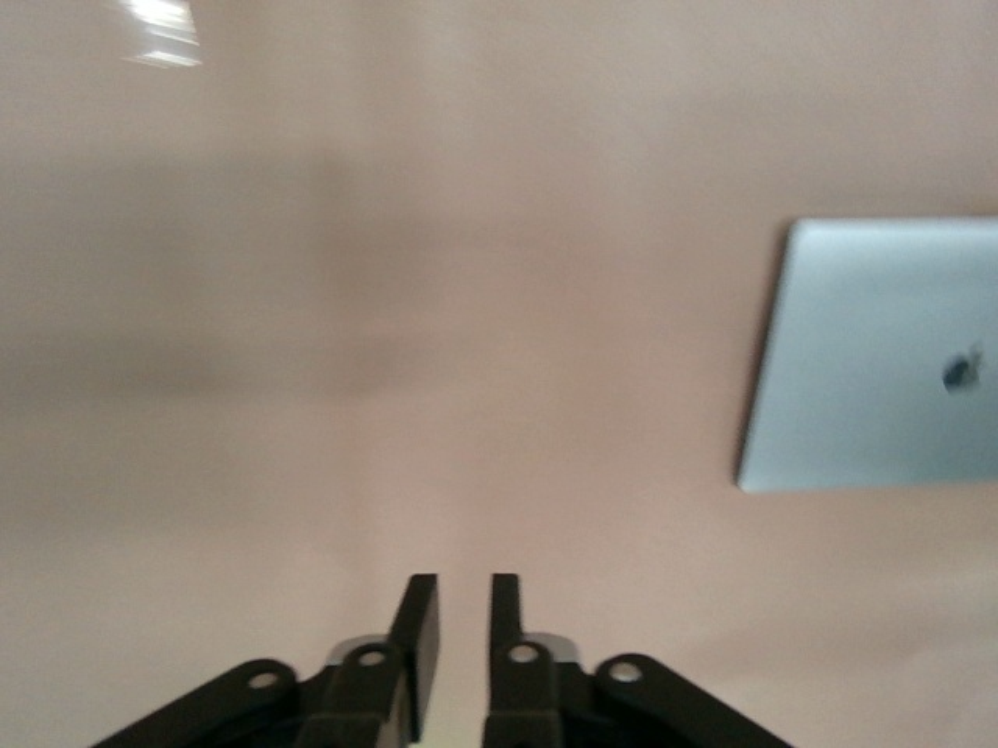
How far above or below the gripper's pointing line does the laptop at (878, 382) sit in the in-hand camera? (Unit: centimetres) Digits only. Use signs: + is up. +3.6
The laptop at (878, 382), left or right of the fingertips, and how much? (Unit: centimetres) Digits only. Use signs: + is right. +28.5
Robot self-check: advance 60 cm in gripper direction; still short of the laptop at (878, 382)? (yes/no) no
